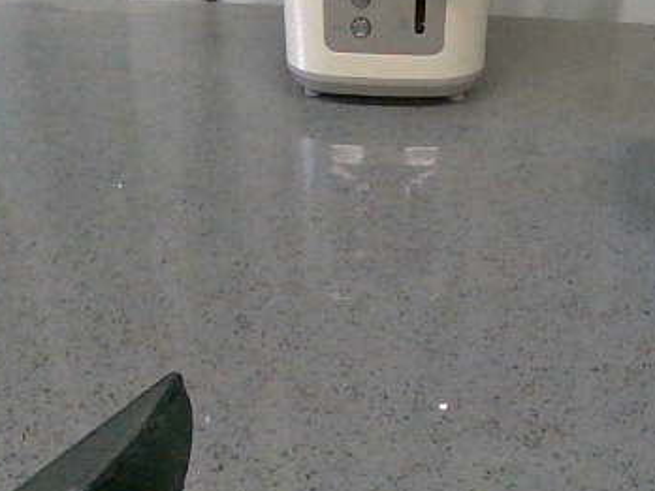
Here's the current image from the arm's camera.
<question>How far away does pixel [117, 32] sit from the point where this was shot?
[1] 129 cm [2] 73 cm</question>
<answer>2</answer>
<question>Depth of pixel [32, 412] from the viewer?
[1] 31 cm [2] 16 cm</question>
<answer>1</answer>
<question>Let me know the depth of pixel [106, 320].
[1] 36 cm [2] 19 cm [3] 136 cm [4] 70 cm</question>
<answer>1</answer>
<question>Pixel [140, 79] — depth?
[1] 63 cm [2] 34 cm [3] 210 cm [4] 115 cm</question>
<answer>1</answer>
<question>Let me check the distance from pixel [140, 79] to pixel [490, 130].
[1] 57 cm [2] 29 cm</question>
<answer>2</answer>
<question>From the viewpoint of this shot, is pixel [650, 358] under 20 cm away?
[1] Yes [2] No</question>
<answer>2</answer>
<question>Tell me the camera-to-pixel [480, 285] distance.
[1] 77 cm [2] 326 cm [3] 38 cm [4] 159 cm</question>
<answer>3</answer>
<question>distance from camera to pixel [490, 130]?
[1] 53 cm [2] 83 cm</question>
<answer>1</answer>
